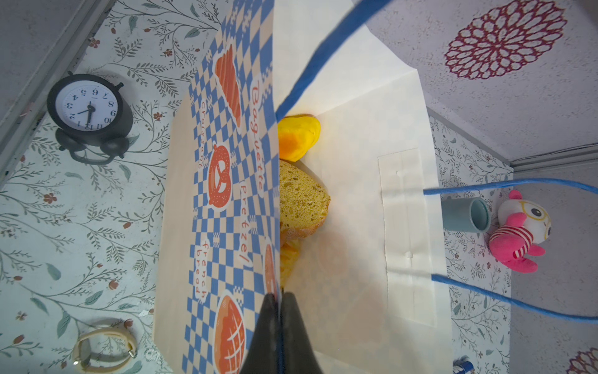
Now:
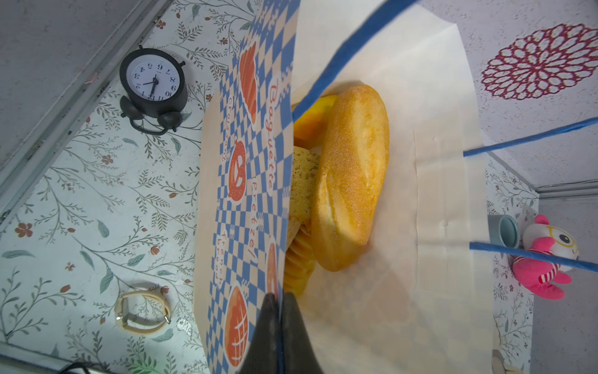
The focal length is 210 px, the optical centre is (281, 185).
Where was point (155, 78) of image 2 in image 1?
[90, 105]
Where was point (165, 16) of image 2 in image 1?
[99, 32]
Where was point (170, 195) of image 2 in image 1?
[124, 226]
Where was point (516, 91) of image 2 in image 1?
[480, 70]
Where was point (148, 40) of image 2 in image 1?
[81, 62]
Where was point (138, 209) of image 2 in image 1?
[91, 245]
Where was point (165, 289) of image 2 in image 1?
[129, 322]
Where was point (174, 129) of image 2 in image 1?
[121, 155]
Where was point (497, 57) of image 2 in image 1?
[457, 38]
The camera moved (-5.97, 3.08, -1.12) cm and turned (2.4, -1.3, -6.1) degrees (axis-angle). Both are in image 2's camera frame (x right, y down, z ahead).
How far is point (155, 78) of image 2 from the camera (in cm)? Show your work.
Match in image 1: (90, 105)
Lens distortion: small
Corrected for the turn = (90, 105) rotated by (-2.4, 1.3, 6.1) degrees = (110, 98)
Parallax in x = 110 - 155 = -45 px
Pixels from centre = 110 - 281 = -171 px
Depth = (focal length × move right - pixels from centre × move ahead) / parallax = (210 × (-5.97) - (-171) × (-1.12)) / (-45) = (-1253.7 - 191.52) / (-45) = -1445.22 / (-45) = 32.1 cm
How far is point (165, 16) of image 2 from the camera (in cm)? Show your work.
Match in image 1: (99, 32)
Lens distortion: small, but non-square pixels can throw off triangulation
Depth by eye ≈ 36.6 cm
